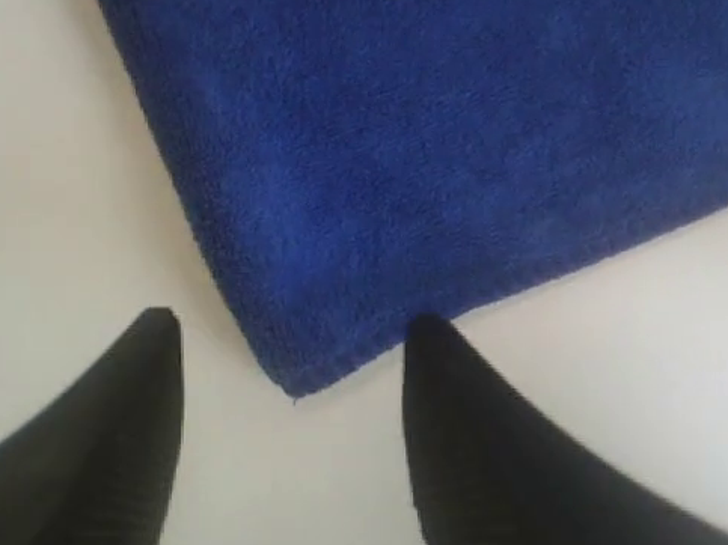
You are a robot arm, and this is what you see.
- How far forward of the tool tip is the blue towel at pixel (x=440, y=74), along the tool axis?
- 70 mm
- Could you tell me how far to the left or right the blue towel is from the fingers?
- Right by 36 mm
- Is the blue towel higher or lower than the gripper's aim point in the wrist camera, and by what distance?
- Up by 32 mm
